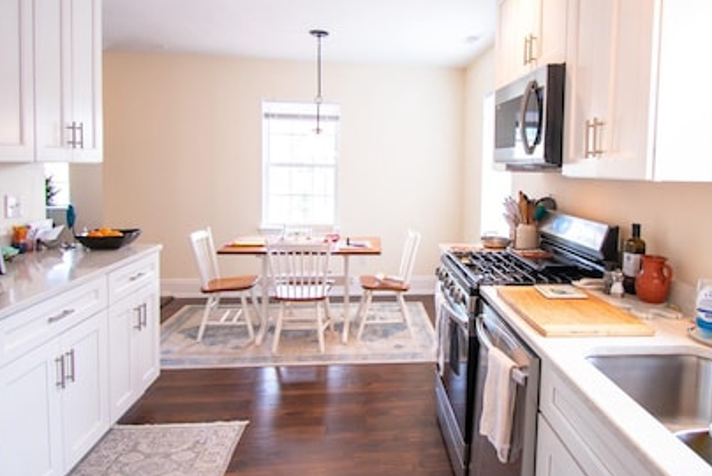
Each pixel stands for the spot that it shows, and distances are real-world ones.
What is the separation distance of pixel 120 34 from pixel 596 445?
4683 millimetres

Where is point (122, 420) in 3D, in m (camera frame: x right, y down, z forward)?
(-1.24, 0.97, 2.92)

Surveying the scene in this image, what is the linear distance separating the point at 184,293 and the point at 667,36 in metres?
5.04

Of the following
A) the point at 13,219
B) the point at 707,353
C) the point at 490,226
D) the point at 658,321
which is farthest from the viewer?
the point at 490,226

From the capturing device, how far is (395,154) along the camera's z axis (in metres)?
5.26

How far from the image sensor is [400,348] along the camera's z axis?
384cm

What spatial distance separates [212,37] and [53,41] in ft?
6.08

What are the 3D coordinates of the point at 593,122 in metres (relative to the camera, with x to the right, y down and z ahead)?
(0.87, -0.42, 1.69)

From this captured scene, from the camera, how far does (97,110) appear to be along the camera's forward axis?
3140 mm

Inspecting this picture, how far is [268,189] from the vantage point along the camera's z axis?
5359 millimetres

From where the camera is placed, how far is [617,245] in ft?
6.63

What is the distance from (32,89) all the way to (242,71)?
2833mm

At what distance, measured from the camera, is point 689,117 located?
4.43ft

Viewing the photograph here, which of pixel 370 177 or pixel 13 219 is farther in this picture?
pixel 370 177

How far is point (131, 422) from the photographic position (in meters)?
2.90

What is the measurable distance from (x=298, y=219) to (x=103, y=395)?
2.99m

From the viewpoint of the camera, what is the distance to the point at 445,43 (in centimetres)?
413

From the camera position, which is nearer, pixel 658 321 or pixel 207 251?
pixel 658 321

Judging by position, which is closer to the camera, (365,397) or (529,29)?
(529,29)

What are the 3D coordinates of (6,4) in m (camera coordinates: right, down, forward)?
(-1.53, -1.04, 2.30)

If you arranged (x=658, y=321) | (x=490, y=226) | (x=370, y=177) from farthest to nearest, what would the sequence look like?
(x=370, y=177) → (x=490, y=226) → (x=658, y=321)

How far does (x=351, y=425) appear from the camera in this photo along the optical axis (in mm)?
2775

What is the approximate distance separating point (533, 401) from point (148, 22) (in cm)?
392
